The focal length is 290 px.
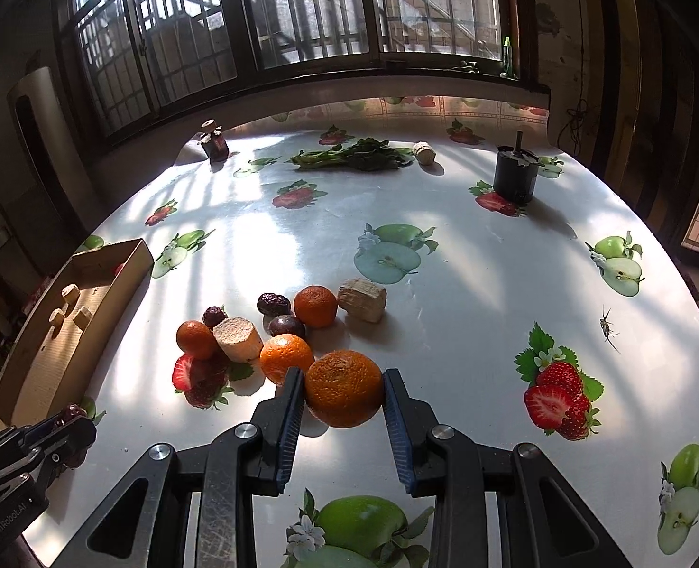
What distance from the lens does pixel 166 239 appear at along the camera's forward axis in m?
0.36

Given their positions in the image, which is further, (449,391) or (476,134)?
(476,134)

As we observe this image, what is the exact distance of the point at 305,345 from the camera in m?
0.18

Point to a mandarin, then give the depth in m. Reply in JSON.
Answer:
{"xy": [344, 388], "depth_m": 0.103}

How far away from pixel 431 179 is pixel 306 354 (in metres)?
0.32

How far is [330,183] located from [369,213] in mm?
104

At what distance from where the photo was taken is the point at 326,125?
582 millimetres

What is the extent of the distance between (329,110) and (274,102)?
29.96 inches

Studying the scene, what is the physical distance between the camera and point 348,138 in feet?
1.78

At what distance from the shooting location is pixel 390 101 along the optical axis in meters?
0.53

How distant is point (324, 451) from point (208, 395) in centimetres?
9.6

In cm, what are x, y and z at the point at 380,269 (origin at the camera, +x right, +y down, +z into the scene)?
(2.7, -1.3, 25.6)

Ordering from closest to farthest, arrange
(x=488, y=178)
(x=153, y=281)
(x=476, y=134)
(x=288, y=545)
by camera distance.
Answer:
(x=288, y=545) → (x=153, y=281) → (x=488, y=178) → (x=476, y=134)

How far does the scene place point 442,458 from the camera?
0.07m

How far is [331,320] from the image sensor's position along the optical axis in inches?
8.29

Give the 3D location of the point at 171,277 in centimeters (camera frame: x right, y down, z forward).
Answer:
(-20.3, -1.0, 28.9)

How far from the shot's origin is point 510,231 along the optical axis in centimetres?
28.0

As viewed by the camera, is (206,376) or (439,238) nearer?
(206,376)
